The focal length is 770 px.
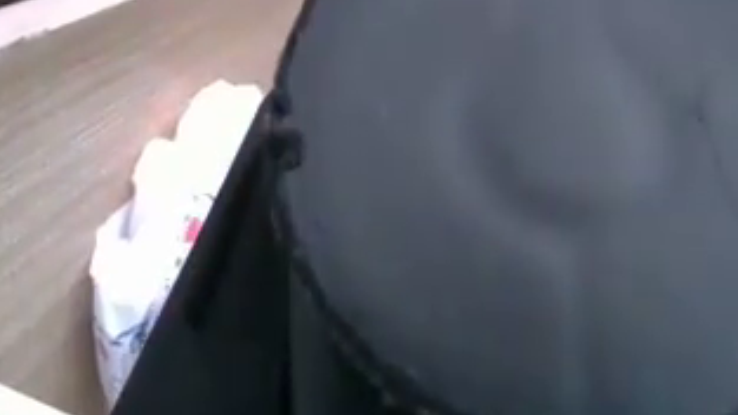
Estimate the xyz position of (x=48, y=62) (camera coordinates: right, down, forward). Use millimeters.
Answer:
(-139, -63, 329)

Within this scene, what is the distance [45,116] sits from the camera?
0.340m

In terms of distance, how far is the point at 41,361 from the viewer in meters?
0.402

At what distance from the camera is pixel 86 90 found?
0.366 m

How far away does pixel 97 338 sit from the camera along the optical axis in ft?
1.344

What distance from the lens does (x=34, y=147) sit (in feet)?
1.113

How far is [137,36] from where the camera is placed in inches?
15.71

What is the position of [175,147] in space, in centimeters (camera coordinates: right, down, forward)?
(-10.3, -3.3, 40.9)

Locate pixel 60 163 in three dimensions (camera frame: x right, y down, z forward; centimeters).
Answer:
(-14.6, -2.1, 36.2)

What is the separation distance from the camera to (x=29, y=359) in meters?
0.390

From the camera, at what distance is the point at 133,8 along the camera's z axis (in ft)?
1.264

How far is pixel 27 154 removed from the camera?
0.335 meters
